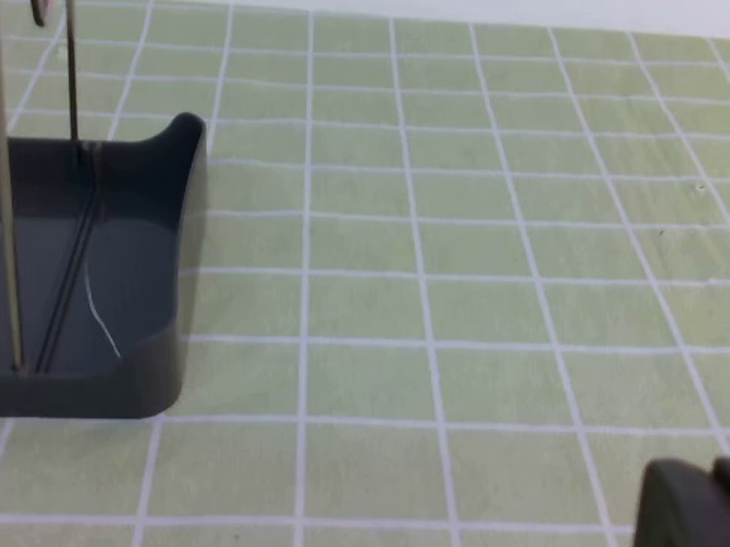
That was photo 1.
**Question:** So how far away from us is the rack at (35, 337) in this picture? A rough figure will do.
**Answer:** 13 in.

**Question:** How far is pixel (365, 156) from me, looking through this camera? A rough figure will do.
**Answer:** 18 in.

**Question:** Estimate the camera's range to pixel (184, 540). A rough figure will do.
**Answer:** 11 in.

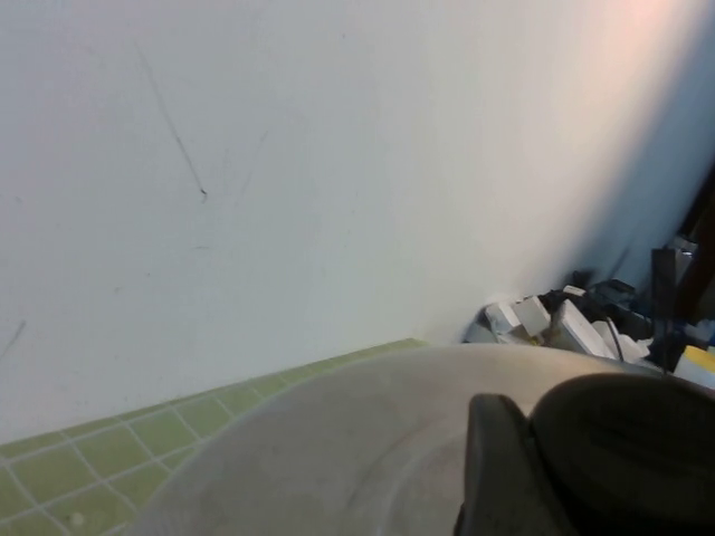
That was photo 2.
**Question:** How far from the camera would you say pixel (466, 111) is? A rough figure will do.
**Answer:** 27 in.

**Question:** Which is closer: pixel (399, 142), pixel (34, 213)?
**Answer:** Pixel (34, 213).

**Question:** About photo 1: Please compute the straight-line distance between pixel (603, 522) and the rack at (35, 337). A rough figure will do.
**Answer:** 8 in.

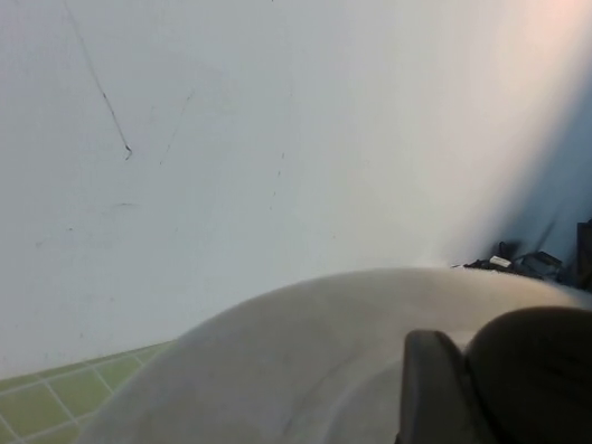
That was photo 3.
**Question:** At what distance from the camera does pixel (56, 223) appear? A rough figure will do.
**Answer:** 18 in.

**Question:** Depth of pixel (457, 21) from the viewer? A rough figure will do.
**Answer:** 28 in.

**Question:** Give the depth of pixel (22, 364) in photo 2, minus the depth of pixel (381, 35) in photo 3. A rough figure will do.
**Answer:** -7 in.

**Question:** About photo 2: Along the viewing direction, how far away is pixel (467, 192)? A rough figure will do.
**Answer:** 30 in.

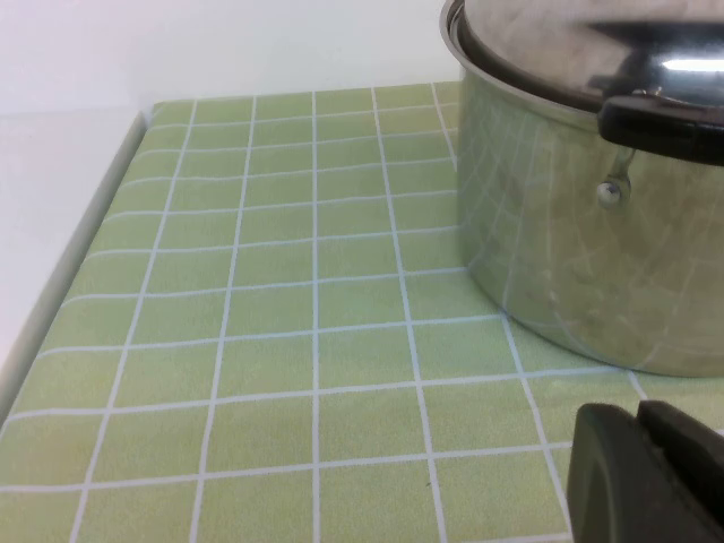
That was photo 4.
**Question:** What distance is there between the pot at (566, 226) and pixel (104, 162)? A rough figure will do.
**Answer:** 15 in.

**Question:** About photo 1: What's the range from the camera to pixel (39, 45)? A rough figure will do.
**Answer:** 20 in.

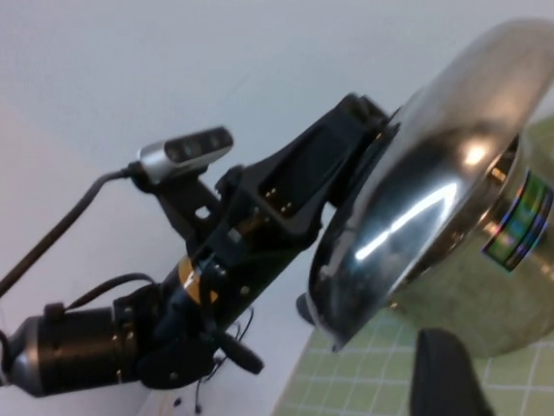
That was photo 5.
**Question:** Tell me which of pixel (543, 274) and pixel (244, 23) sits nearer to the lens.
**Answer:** Pixel (543, 274).

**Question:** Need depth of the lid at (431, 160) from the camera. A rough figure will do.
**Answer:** 11 in.

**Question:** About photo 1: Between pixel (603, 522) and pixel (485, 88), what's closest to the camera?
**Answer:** Pixel (603, 522).

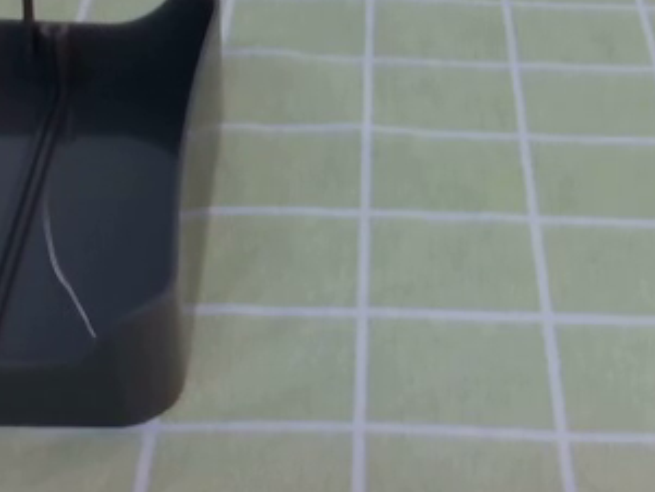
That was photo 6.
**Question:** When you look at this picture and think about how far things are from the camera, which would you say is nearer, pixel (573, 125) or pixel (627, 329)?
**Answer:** Pixel (627, 329).

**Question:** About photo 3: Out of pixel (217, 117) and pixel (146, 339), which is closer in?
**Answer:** Pixel (217, 117).

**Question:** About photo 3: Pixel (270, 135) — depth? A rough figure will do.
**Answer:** 23 in.

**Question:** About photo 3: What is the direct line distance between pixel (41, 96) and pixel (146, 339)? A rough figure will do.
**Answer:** 11 in.

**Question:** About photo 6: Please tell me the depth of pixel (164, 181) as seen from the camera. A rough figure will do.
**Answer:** 15 in.

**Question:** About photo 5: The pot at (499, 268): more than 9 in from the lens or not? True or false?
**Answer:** True.

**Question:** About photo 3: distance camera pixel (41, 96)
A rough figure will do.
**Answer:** 16 in.

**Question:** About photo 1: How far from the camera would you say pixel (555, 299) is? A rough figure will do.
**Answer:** 15 in.

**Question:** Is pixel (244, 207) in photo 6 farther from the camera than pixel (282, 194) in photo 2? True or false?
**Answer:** False.

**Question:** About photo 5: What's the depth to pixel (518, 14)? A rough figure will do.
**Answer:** 24 in.

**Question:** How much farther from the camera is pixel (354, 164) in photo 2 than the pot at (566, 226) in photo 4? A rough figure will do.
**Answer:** 12 in.

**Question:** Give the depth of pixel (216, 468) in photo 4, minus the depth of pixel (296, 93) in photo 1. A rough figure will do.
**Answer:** -7 in.

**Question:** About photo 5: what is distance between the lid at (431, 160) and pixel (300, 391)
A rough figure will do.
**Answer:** 21 in.

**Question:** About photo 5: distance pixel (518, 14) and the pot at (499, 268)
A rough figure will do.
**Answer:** 12 in.

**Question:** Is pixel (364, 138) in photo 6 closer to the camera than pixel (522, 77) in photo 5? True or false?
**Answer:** False.

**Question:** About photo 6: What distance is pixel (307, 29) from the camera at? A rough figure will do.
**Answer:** 18 in.

